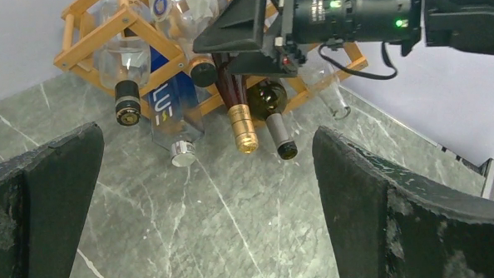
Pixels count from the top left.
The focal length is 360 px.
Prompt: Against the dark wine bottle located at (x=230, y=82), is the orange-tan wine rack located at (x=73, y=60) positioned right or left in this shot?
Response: left

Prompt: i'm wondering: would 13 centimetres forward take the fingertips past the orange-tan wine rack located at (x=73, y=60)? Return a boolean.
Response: false

